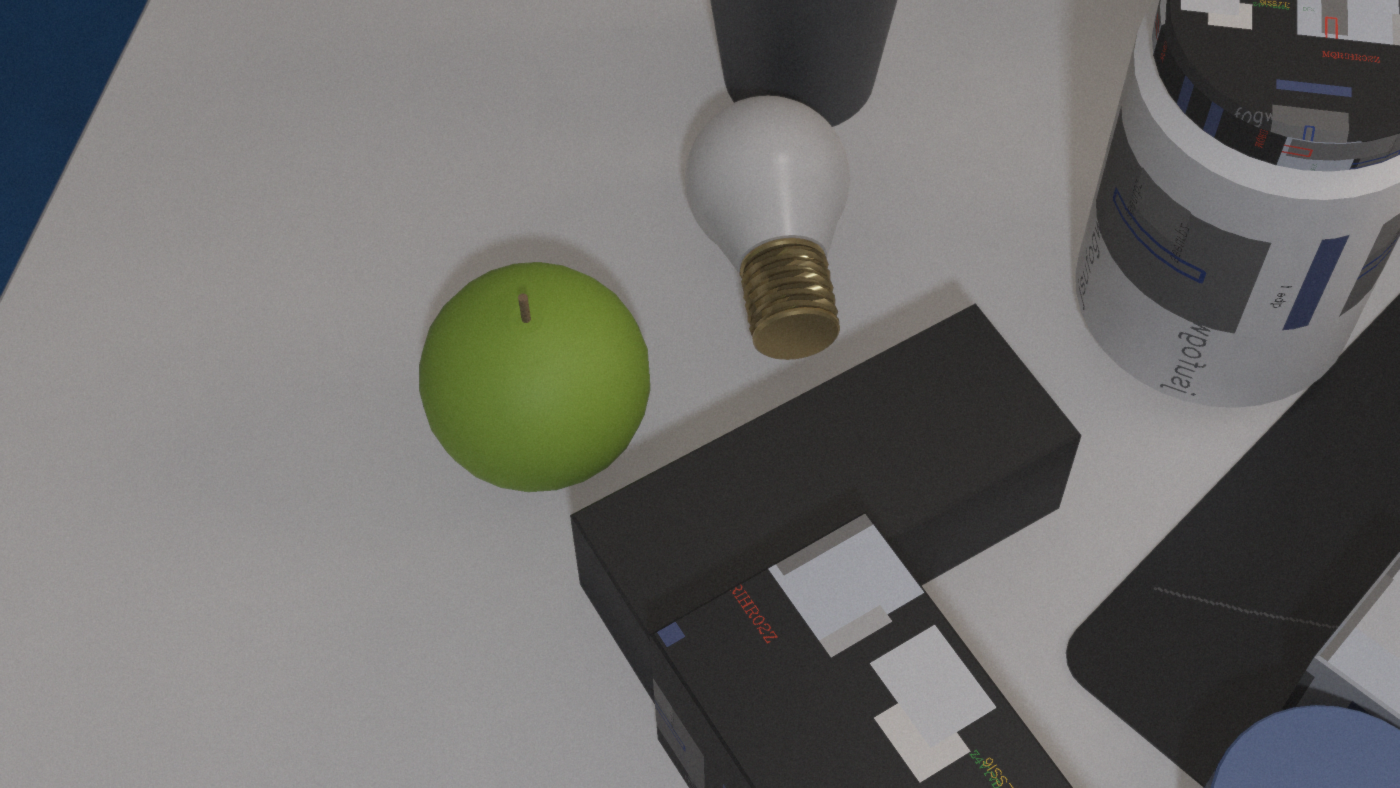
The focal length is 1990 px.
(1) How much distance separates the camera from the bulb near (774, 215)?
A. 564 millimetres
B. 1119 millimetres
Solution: A
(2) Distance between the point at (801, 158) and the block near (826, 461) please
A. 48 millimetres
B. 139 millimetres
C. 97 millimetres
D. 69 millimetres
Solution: C
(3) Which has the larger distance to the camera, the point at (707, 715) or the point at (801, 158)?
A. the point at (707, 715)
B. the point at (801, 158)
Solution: B
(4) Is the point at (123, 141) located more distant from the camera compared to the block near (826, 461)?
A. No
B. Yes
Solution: B
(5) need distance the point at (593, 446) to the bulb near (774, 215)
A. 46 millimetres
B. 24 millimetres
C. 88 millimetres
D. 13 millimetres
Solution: C
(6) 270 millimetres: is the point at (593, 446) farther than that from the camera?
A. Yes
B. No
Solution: A
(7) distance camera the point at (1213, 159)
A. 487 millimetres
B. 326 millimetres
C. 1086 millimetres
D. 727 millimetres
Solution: A
